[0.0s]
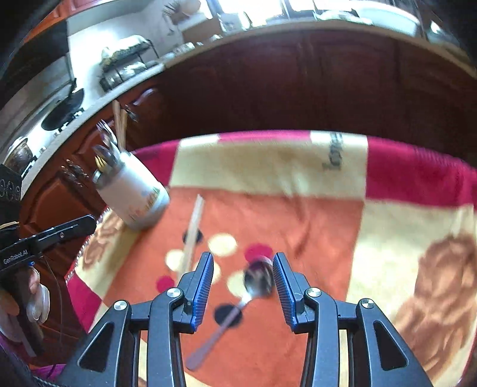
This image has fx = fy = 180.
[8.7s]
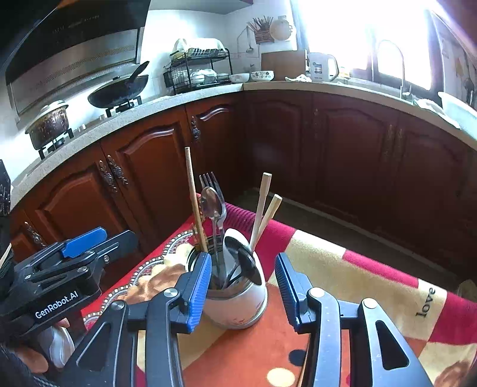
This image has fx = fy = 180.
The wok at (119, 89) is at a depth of 533 mm.
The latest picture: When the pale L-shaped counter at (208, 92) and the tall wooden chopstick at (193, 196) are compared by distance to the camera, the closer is the tall wooden chopstick.
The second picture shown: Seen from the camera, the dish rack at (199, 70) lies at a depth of 950 mm.
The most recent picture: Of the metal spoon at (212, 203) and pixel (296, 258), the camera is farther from pixel (296, 258).
